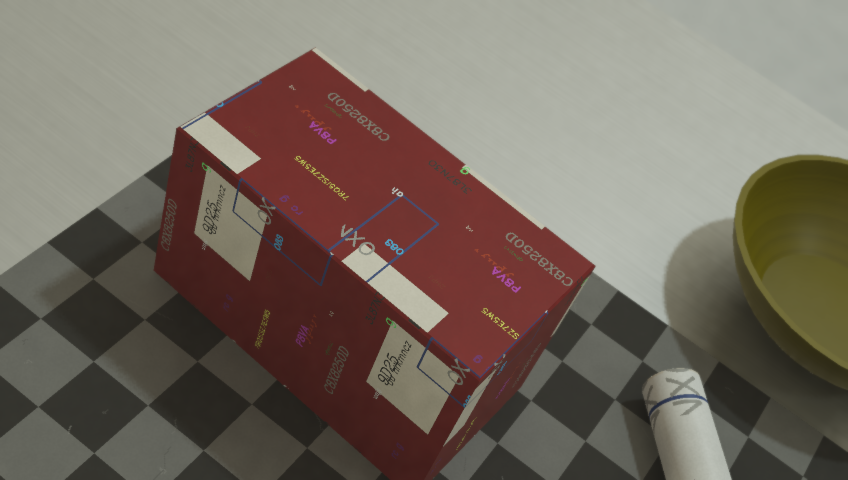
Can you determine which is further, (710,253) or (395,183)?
(710,253)

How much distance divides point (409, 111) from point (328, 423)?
0.158 m

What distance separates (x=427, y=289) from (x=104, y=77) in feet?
0.618

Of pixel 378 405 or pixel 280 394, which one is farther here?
pixel 280 394

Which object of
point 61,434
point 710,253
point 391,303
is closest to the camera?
point 391,303

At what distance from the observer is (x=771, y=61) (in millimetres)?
1775

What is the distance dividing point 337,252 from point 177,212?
6.7 cm

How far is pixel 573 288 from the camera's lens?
1.148ft

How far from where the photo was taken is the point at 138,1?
484 mm

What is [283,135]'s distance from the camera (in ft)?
1.169

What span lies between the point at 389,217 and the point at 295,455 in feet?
0.277

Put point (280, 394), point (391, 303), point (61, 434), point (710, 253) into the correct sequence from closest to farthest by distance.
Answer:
1. point (391, 303)
2. point (61, 434)
3. point (280, 394)
4. point (710, 253)

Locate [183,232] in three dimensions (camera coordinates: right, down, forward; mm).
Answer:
(-77, -2, 375)

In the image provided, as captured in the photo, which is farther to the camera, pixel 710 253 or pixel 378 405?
pixel 710 253

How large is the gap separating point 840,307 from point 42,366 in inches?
12.23

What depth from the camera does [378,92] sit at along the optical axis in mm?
489

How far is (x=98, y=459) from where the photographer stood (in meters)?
0.351

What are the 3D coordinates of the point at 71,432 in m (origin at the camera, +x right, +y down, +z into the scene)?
(-0.107, 0.059, 0.354)

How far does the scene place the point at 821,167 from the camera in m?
0.483

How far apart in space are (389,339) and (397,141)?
69 mm

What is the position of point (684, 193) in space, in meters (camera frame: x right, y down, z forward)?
(0.112, -0.020, 0.501)

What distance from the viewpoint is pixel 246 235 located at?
1.158ft

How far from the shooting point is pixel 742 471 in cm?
41.4
